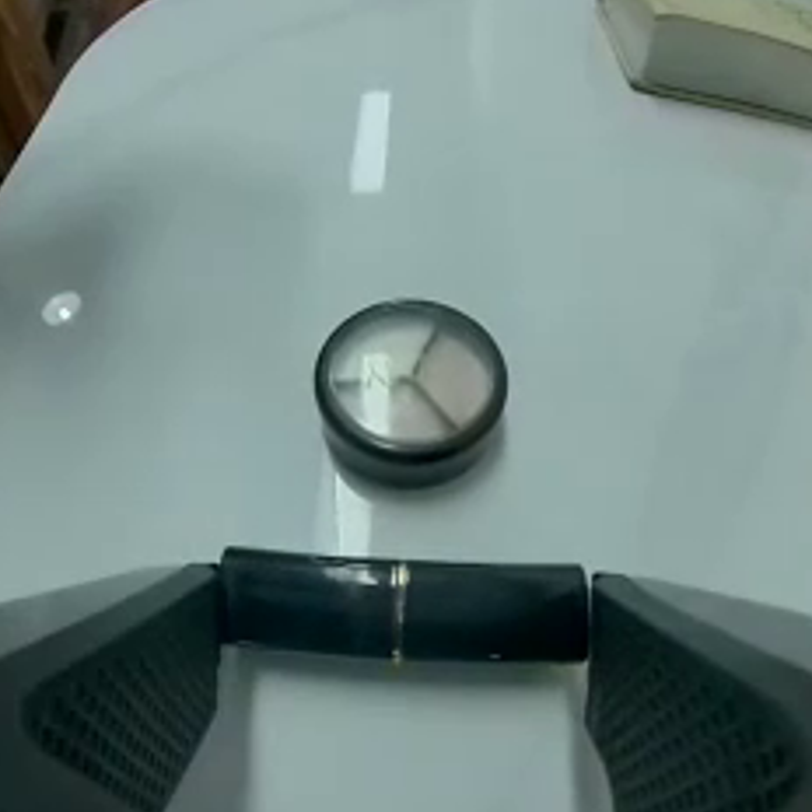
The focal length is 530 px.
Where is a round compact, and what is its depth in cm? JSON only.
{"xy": [411, 386], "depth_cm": 13.2}
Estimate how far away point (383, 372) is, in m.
0.135
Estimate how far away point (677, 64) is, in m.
0.262
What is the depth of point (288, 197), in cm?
20.5
